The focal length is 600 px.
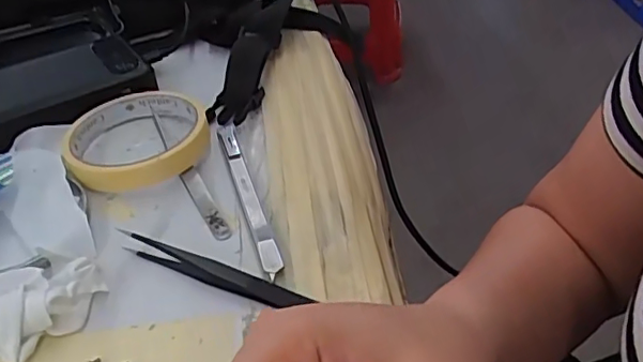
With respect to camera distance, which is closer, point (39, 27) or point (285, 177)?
point (285, 177)

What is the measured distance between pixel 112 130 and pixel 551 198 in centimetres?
28.9

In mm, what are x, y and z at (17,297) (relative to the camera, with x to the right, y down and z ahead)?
(-140, 53, 277)

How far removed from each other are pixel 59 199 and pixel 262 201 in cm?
11.6

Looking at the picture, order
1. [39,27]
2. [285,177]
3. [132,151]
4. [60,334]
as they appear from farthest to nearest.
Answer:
1. [39,27]
2. [132,151]
3. [285,177]
4. [60,334]

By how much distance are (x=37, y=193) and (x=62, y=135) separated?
0.177 ft

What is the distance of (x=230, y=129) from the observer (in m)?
0.40

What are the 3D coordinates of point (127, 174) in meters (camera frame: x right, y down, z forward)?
(-0.111, -0.004, 0.346)

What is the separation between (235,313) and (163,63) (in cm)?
24.7

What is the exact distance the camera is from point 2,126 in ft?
1.23

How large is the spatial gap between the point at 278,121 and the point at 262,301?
140 millimetres

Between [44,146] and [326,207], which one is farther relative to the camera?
[44,146]

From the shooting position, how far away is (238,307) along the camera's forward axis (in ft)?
0.96

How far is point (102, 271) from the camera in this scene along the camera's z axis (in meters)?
0.31

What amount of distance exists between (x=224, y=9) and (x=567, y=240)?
0.33 metres

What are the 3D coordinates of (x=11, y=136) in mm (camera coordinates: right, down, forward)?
(-198, -28, 384)

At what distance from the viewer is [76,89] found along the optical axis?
1.324ft

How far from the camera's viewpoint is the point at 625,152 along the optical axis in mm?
295

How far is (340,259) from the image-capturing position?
0.32 m

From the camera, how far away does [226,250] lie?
321 mm

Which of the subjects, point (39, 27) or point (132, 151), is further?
point (39, 27)

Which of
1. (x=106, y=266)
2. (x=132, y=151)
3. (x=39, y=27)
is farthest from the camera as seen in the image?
(x=39, y=27)

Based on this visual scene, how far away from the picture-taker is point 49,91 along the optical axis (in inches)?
15.66
